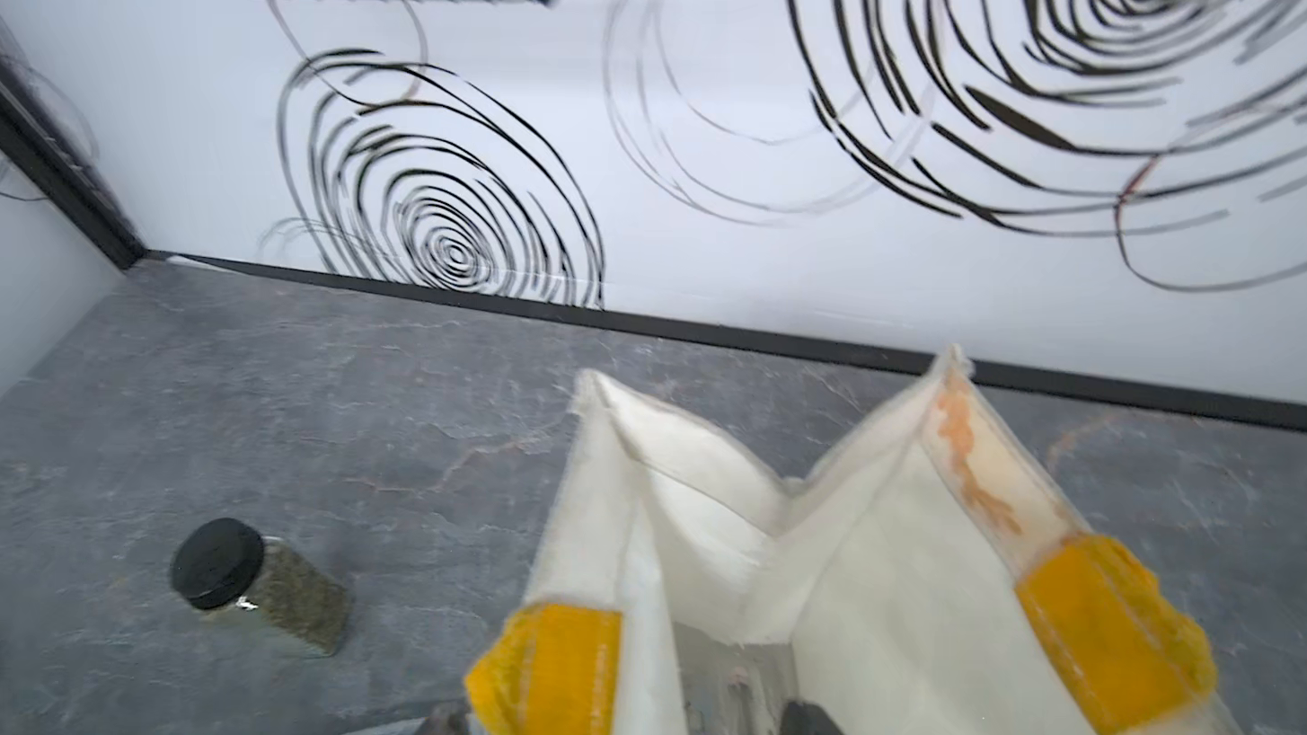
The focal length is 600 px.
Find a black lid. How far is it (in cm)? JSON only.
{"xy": [216, 563], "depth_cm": 30.9}
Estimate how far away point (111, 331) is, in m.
0.594
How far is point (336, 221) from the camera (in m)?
0.586
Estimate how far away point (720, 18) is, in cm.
35.0
